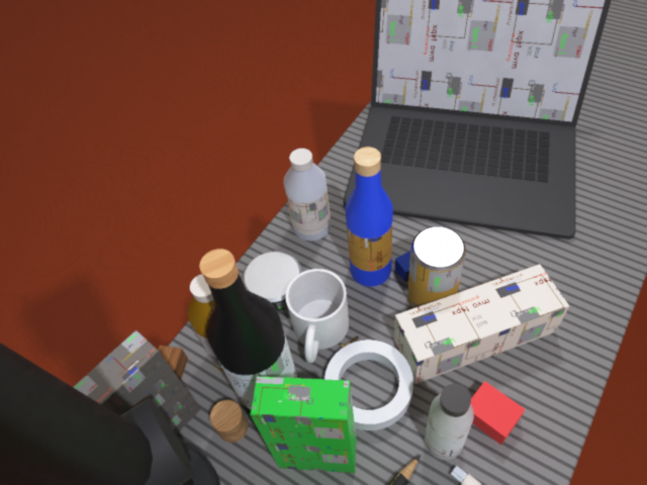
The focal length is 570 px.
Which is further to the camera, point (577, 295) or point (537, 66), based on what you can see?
point (537, 66)

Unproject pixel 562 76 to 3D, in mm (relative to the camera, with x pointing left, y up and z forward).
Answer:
(-379, 264, 908)

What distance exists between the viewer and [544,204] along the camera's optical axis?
860 millimetres

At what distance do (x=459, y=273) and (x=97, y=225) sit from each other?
1497mm

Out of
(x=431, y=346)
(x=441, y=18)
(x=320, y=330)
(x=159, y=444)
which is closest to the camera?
(x=159, y=444)

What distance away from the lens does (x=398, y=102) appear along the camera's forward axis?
1003 millimetres

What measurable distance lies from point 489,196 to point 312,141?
1.231 m

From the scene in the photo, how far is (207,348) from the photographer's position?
27.58 inches

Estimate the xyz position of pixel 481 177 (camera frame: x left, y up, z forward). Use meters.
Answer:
(-0.249, 0.103, 0.902)

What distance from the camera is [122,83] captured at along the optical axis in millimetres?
2329

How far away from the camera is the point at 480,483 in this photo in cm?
64.2

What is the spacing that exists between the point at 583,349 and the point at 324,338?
13.12 inches

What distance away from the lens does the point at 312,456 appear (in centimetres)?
62.4

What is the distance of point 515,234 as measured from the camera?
847 millimetres

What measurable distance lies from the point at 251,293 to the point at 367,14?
2192 millimetres

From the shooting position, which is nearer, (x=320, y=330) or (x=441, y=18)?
(x=320, y=330)

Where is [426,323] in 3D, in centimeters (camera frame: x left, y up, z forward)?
(-12.5, -9.9, 69.6)

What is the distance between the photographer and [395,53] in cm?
95.4

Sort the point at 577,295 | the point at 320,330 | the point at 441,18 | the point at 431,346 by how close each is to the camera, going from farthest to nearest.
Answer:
the point at 441,18, the point at 577,295, the point at 320,330, the point at 431,346

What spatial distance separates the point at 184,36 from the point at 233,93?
473 millimetres

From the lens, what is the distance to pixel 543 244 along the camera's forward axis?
2.734ft

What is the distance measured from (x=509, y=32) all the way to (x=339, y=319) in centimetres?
52.9

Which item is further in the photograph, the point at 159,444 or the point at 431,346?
the point at 431,346
